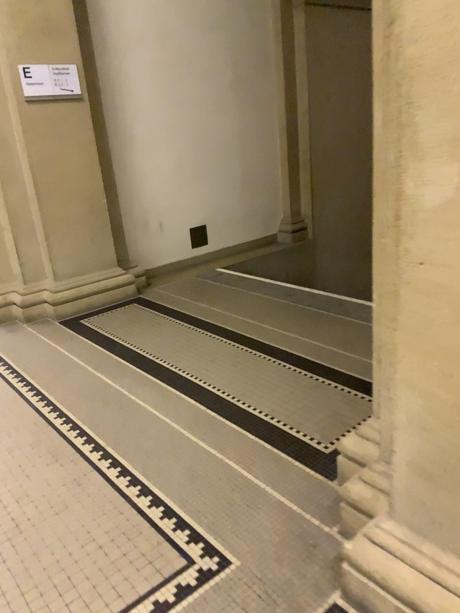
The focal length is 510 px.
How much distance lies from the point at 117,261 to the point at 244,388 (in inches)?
88.7

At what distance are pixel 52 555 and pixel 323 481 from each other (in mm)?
969

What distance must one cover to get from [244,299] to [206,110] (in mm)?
2059

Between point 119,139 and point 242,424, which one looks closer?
point 242,424

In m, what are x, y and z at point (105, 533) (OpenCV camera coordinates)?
(-0.42, 0.80, 1.74)

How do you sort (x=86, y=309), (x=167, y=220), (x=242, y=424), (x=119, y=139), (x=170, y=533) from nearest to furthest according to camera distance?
(x=170, y=533), (x=242, y=424), (x=86, y=309), (x=119, y=139), (x=167, y=220)

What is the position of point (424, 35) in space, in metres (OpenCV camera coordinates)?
(0.36, -0.48, 0.93)

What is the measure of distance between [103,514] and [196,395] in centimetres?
87

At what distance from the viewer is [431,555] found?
3.96 feet

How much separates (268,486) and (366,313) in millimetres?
1864

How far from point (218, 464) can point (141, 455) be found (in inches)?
13.6

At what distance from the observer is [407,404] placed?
3.86 feet

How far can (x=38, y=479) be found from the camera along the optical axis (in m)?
2.06

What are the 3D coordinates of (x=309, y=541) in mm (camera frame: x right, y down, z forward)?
(256, 773, 1618)

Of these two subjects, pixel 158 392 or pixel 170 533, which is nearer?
pixel 170 533

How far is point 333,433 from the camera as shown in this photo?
2182 millimetres

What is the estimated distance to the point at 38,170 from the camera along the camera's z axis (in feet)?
12.1

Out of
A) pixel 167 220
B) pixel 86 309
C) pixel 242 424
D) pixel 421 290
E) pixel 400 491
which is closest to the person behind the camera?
pixel 421 290

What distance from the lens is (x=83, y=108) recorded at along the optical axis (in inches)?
149

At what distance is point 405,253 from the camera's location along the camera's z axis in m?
1.06

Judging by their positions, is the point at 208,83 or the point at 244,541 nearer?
the point at 244,541

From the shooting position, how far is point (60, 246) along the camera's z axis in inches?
153

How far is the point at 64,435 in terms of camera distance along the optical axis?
7.68 feet
